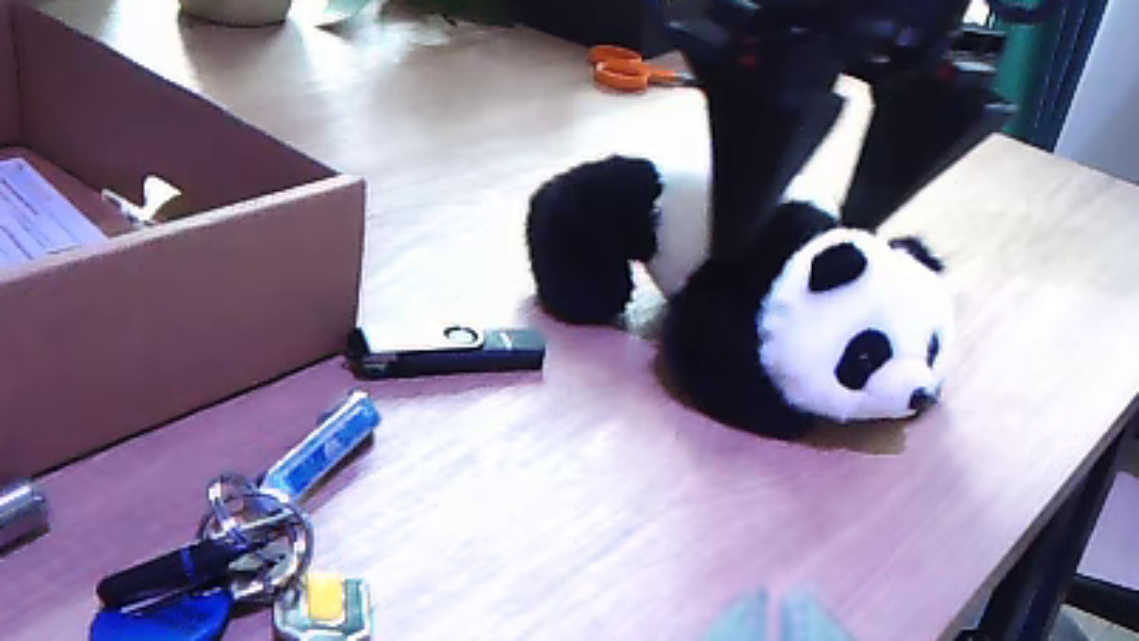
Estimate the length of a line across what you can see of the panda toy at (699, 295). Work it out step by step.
True size ≈ 16.9 cm
Edges: (529, 252), (948, 360)
Apparent size = √((948 - 529)² + (360 - 252)²) = 433 px
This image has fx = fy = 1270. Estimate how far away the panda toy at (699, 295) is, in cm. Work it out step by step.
Distance from the camera = focal length × true size / apparent size = 1270 × 16.9 / 433 = 49.6 cm
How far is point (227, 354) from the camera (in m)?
0.41
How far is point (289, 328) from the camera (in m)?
0.43
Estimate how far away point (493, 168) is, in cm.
61.9
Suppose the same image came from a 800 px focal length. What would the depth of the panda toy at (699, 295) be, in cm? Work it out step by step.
Distance from the camera = focal length × true size / apparent size = 800 × 16.9 / 433 = 31.2 cm
